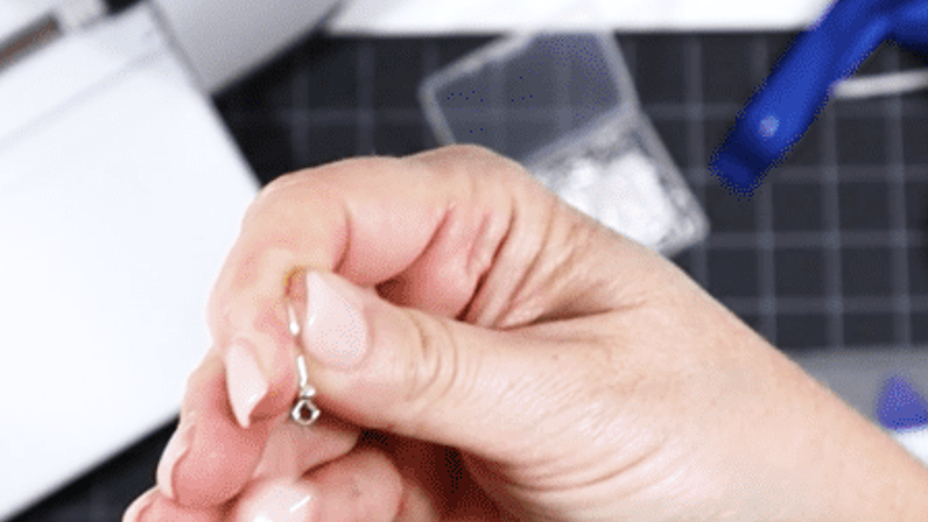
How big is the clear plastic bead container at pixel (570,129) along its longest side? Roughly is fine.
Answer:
~11 cm
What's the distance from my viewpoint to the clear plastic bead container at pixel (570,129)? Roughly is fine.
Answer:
~71 cm
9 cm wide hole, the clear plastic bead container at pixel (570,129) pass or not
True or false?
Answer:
true
